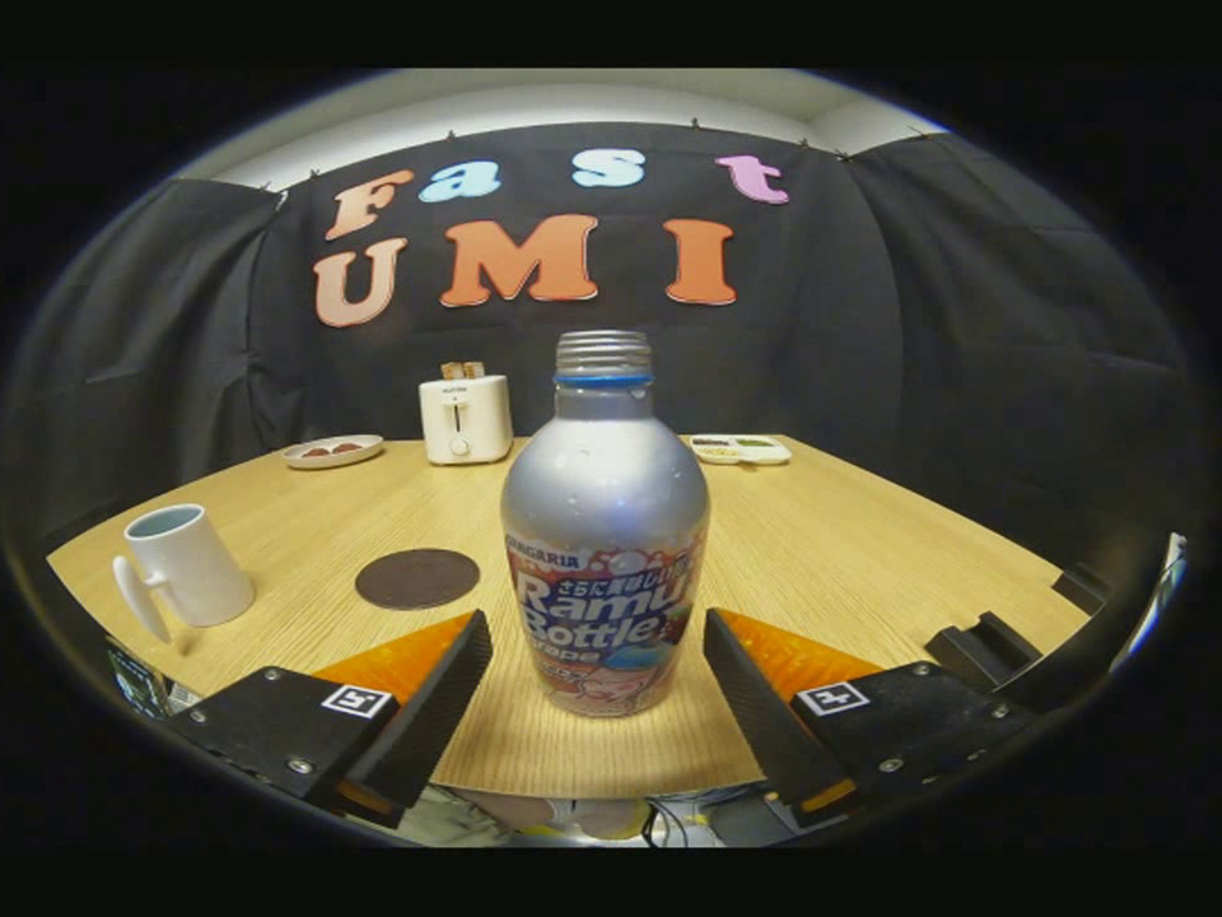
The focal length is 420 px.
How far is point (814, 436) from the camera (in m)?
0.80
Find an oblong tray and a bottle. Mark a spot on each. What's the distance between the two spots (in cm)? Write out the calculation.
Oblong tray: at (738, 448), depth ~ 59.5 cm
Bottle: at (603, 508), depth ~ 10.6 cm
Offset in the image plane ~ 22.8 cm
Depth offset = 59.5 - 10.6 = 48.9 cm
Distance = sqrt(offset in the image plane**2 + depth offset**2) = sqrt(22.8**2 + 48.9**2) = 54.0 cm
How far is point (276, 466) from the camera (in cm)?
61.1
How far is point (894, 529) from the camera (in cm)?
31.6
